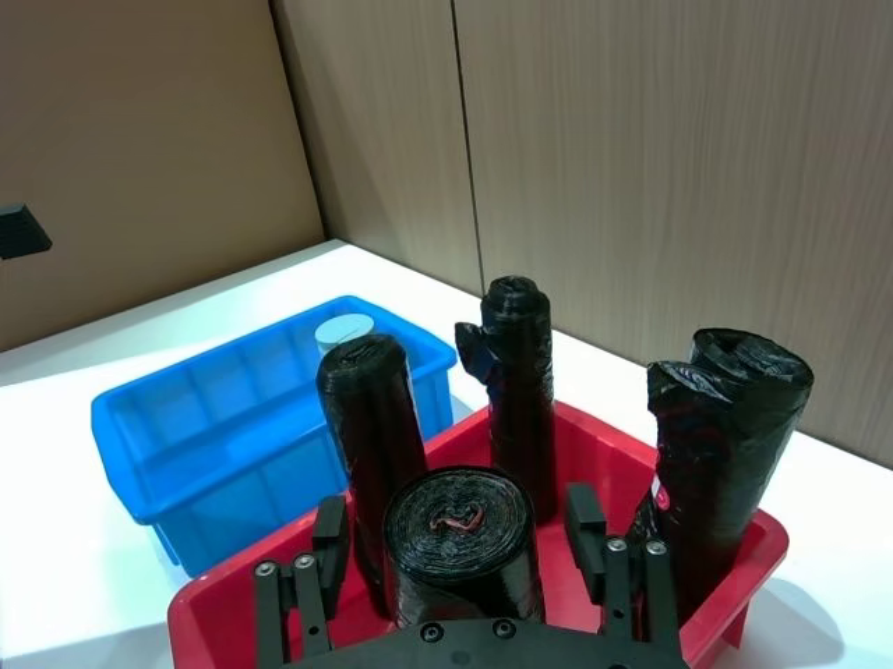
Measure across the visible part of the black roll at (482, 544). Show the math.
Real size ≈ 4.2 cm
Endpoints: (387, 548), (535, 542)
Size in the image = √((535 − 387)² + (548 − 542)²) = 148 px
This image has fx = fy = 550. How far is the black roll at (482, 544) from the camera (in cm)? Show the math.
Depth = focal length × real size / size in the image = 550 × 4.2 / 148 = 15.6 cm
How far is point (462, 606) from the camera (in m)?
0.149
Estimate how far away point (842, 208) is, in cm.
32.8
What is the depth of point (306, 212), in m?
0.919
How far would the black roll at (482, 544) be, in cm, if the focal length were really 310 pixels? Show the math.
Depth = focal length × real size / size in the image = 310 × 4.2 / 148 = 8.8 cm
